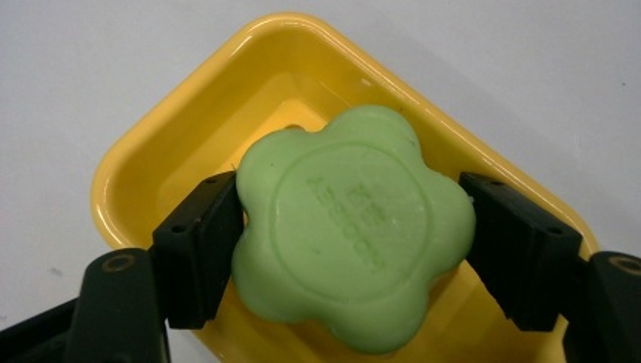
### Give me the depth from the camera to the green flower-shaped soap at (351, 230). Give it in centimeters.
6.7cm.

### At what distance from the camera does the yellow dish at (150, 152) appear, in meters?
0.099m.

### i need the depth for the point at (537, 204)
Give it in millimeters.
74mm.

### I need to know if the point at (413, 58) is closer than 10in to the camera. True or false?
True.

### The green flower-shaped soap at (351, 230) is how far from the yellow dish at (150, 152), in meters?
0.069m.

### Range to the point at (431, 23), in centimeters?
14.8cm.

